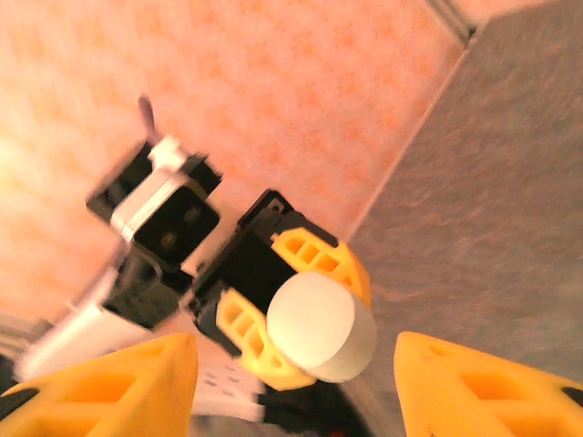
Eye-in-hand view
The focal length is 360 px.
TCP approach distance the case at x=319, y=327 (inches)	1.8
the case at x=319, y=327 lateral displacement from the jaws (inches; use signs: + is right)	0.4
